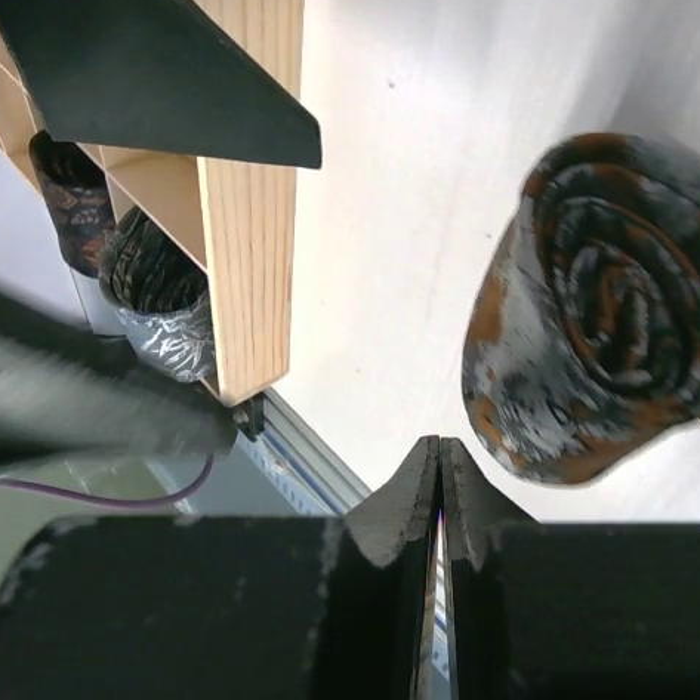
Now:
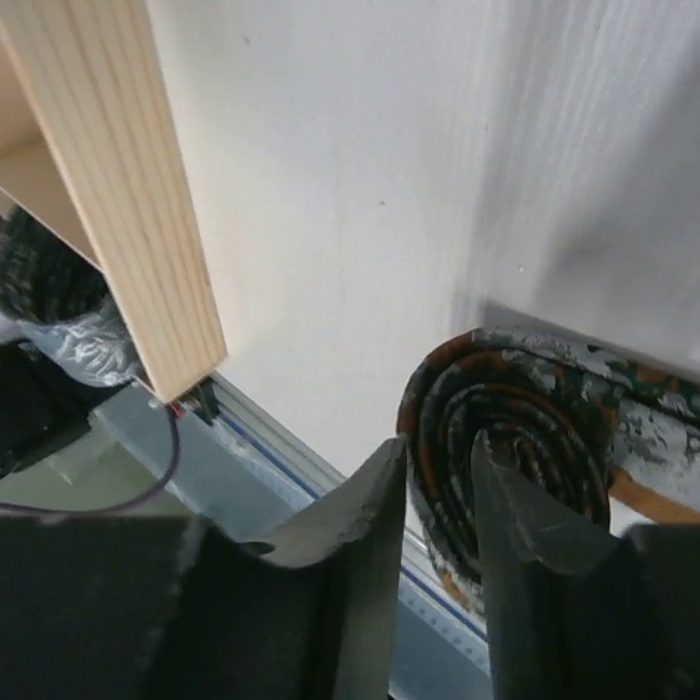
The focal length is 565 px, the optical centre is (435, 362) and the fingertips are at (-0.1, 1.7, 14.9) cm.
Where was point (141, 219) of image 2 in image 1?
[251, 229]
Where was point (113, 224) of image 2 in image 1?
[228, 229]
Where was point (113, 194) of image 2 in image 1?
[235, 203]
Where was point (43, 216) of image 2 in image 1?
[161, 218]
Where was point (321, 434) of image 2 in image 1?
[367, 455]
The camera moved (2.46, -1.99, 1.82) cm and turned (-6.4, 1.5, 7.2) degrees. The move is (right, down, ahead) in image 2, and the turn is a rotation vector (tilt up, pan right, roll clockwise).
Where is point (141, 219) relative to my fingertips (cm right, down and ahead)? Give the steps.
In image 1: (251, 229)
Lens distortion: small
With the camera's turn undone = (251, 229) rotated by (6.4, -1.5, -7.2) degrees = (208, 185)
Disparity in x = 208 - 141 = 67 px
Pixels from centre = 208 - 435 = -227 px
Depth = (focal length * move right - pixels from centre * move ahead) / disparity = (565 * 2.46 - (-227) * 1.82) / 67 = (1389.9 - (-413.14)) / 67 = 1803.04 / 67 = 26.9 cm
Right of the camera ≈ -14.2 cm
Down from the camera ≈ -6.9 cm
From the fingertips = (right, down, depth) - fingertips = (-14.2, -6.9, 26.9) - (-0.1, 1.7, 14.9) = (-14.1, -8.6, 12.0) cm
Between the fingers? no
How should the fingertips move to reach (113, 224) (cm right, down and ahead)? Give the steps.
In image 1: (228, 229)
Lens distortion: small
With the camera's turn undone = (228, 229) rotated by (6.4, -1.5, -7.2) degrees = (185, 188)
Disparity in x = 185 - 113 = 72 px
Pixels from centre = 185 - 435 = -250 px
Depth = (focal length * move right - pixels from centre * move ahead) / disparity = (565 * 2.46 - (-250) * 1.82) / 72 = (1389.9 - (-455)) / 72 = 1844.9 / 72 = 25.6 cm
Right of the camera ≈ -14.8 cm
Down from the camera ≈ -6.4 cm
From the fingertips = (right, down, depth) - fingertips = (-14.8, -6.4, 25.6) - (-0.1, 1.7, 14.9) = (-14.7, -8.1, 10.7) cm
Between the fingers? no
